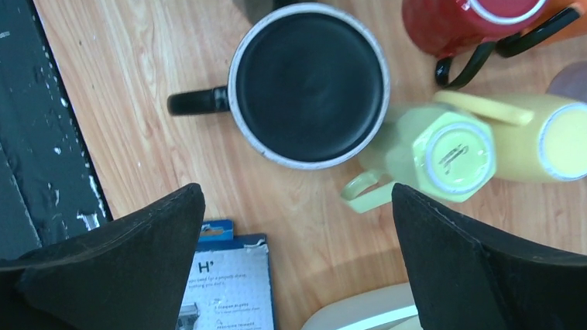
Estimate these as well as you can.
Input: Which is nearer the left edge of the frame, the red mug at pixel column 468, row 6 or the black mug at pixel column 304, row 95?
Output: the black mug
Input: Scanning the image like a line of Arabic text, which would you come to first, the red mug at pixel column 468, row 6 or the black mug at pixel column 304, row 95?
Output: the red mug
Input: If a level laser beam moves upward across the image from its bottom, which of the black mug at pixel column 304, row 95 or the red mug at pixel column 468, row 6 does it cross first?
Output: the black mug
